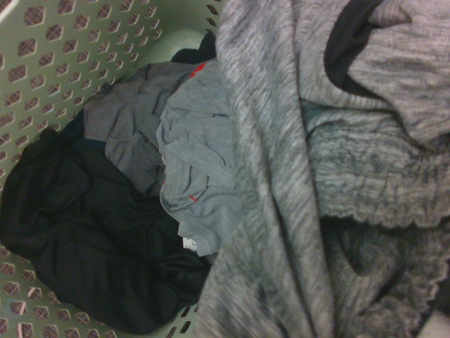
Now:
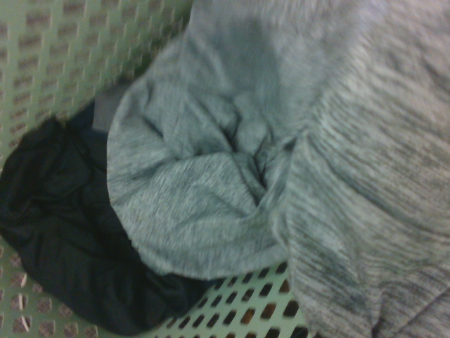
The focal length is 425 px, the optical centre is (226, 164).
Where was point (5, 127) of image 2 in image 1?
[13, 139]
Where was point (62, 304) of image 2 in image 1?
[79, 310]
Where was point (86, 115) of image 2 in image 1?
[76, 128]
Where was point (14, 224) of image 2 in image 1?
[26, 237]
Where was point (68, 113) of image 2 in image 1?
[59, 128]
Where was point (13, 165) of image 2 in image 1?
[17, 180]
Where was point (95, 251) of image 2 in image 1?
[108, 249]
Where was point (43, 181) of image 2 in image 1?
[45, 193]
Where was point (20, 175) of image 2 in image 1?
[25, 189]
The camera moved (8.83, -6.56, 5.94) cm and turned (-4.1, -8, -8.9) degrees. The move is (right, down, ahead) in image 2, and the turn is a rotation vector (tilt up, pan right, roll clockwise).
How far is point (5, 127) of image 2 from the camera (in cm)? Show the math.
In image 1: (13, 139)
Lens distortion: small
Corrected for the turn = (13, 139) rotated by (4.1, 8, 8.9) degrees = (89, 84)
Parallax in x = 89 - 5 = 84 px
Pixels from centre = 89 - 226 = -137 px
Depth = (focal length · move right - pixels from centre · move ahead) / parallax = (425 · 8.83 - (-137) · 5.94) / 84 = (3752.75 - (-813.78)) / 84 = 4566.53 / 84 = 54.4 cm
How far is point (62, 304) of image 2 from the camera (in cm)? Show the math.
In image 1: (79, 310)
Lens distortion: small
Corrected for the turn = (79, 310) rotated by (4.1, 8, 8.9) degrees = (128, 253)
Parallax in x = 128 - 62 = 66 px
Pixels from centre = 128 - 226 = -98 px
Depth = (focal length · move right - pixels from centre · move ahead) / parallax = (425 · 8.83 - (-98) · 5.94) / 66 = (3752.75 - (-582.12)) / 66 = 4334.87 / 66 = 65.7 cm
